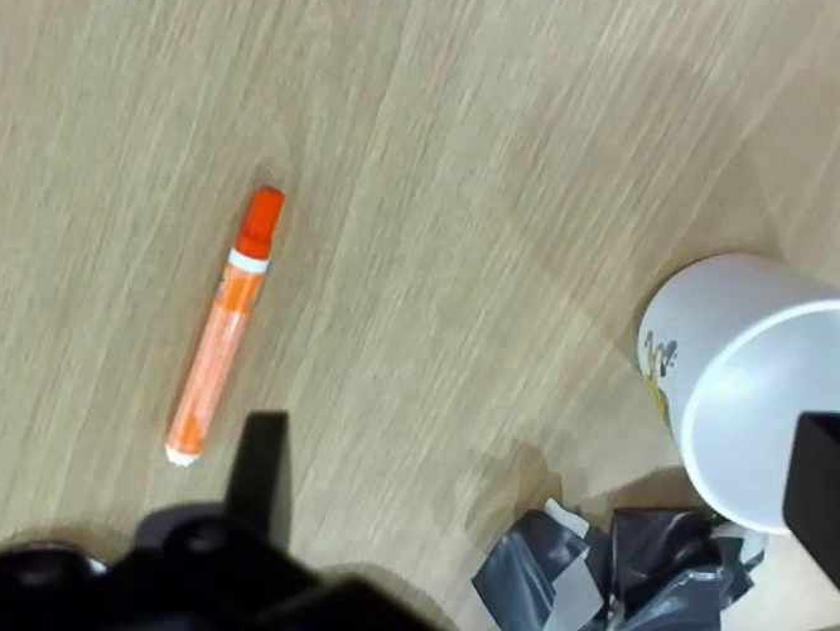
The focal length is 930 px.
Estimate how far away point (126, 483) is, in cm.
42.8
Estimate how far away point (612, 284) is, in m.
0.396
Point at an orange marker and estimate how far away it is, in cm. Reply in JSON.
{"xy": [251, 251], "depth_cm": 37.5}
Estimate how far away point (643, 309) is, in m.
0.400
